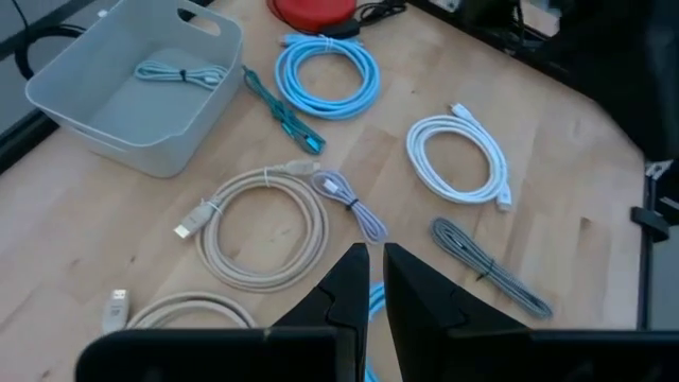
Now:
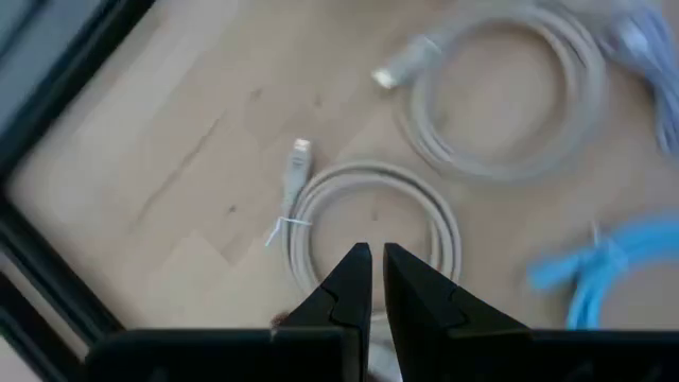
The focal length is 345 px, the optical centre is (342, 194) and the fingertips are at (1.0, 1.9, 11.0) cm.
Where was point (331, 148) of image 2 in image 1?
[148, 290]
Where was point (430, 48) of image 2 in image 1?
[211, 207]
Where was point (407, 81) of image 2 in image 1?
[199, 230]
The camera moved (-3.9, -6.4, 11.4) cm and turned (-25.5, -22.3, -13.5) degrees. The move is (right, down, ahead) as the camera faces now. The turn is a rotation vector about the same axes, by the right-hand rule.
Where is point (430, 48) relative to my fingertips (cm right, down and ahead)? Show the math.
Same point in image 1: (211, 207)
Lens distortion: small
Without the rotation = (211, 207) rotated by (25.5, 22.3, 13.5) degrees = (366, 32)
Shift in x = 366 − 430 = -64 px
Pixels from centre = 366 − 342 = 24 px
Depth = (focal length × move right − pixels from centre × move ahead) / shift = (345 × (-3.9) − 24 × 11.4) / (-64) = (-1345.5 − 273.6) / (-64) = -1619.1 / (-64) = 25.3 cm
Right of the camera = (x − centre x) × depth / focal length = (430 − 342) × 25.3 / 345 = 6.5 cm
Down from the camera = (y − centre y) × depth / focal length = (48 − 194) × 25.3 / 345 = -10.7 cm
From the fingertips = (right, down, depth) − fingertips = (6.5, -10.7, 25.3) − (1.0, 1.9, 11.0) = (5.5, -12.6, 14.3) cm
Would the fingertips close on that exact spot? no
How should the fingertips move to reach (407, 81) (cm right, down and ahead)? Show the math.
Same point in image 1: (199, 230)
Lens distortion: small
Without the rotation = (199, 230) rotated by (25.5, 22.3, 13.5) degrees = (351, 55)
Shift in x = 351 − 407 = -56 px
Pixels from centre = 351 − 342 = 9 px
Depth = (focal length × move right − pixels from centre × move ahead) / shift = (345 × (-3.9) − 9 × 11.4) / (-56) = (-1345.5 − 102.6) / (-56) = -1448.1 / (-56) = 25.9 cm
Right of the camera ≈ 5.0 cm
Down from the camera ≈ -8.6 cm
From the fingertips = (right, down, depth) − fingertips = (5.0, -8.6, 25.9) − (1.0, 1.9, 11.0) = (4.0, -10.5, 14.9) cm
Would the fingertips close on that exact spot? no
